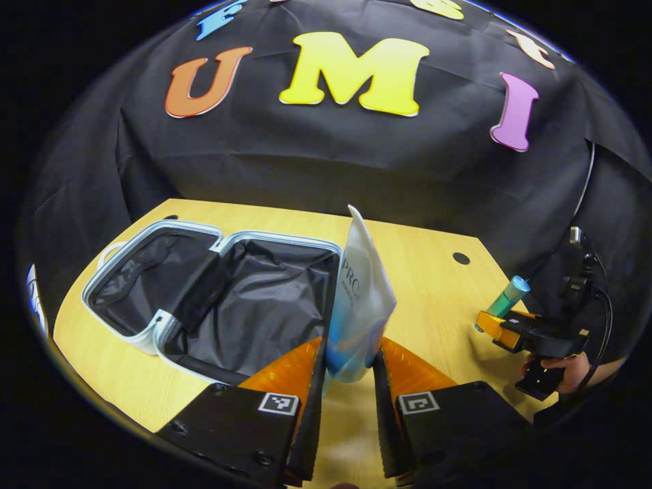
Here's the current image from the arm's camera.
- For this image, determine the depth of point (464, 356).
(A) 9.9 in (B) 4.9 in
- (A) 9.9 in
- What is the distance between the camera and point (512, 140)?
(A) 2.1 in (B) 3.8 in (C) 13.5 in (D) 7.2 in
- (C) 13.5 in
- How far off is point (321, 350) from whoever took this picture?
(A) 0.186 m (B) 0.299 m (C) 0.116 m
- (C) 0.116 m
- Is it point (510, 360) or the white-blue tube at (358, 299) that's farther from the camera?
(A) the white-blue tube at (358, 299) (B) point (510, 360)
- (B) point (510, 360)
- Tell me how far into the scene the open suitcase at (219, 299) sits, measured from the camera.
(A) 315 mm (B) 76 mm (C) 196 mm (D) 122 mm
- (A) 315 mm
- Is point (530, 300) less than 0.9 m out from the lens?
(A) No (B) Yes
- (B) Yes
